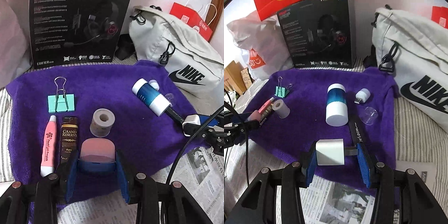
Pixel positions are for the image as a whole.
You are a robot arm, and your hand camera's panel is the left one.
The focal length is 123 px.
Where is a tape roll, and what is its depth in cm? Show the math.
Pixel: (102, 122)
Opposite edges: (91, 120), (112, 126)
Apparent size = sqrt((112 - 91)**2 + (126 - 120)**2) = 22 px
Actual size ~ 2.7 cm
Distance = focal length * actual size / apparent size = 123 * 2.7 / 22 = 15.1 cm
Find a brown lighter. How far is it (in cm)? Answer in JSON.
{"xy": [68, 138], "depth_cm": 15.7}
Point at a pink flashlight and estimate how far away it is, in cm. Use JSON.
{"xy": [48, 144], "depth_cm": 14.4}
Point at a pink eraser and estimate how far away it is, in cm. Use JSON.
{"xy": [97, 148], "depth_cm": 11.4}
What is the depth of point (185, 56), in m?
0.227
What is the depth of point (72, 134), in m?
0.160
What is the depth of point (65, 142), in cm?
15.2
